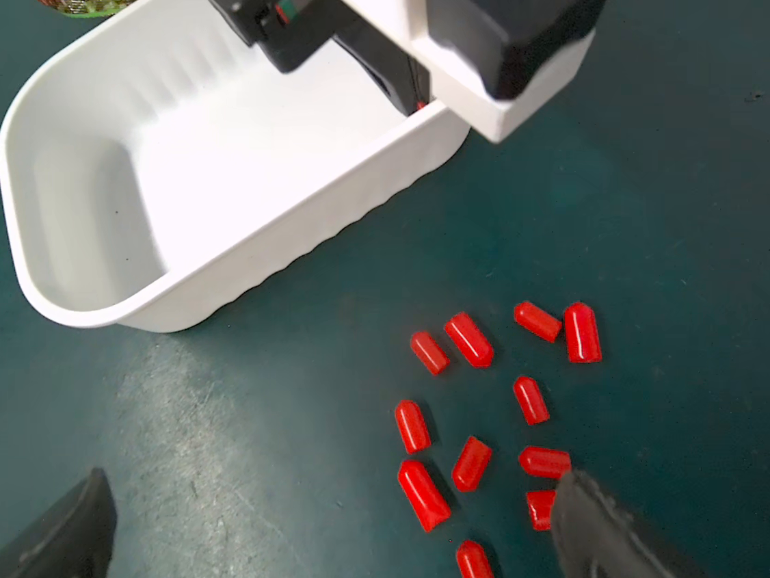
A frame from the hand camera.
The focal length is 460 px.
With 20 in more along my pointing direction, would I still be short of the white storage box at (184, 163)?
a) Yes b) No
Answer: b)
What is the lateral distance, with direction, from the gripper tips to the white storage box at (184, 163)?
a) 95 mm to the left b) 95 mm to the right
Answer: a)
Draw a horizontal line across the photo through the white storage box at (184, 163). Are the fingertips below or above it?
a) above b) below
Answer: b)
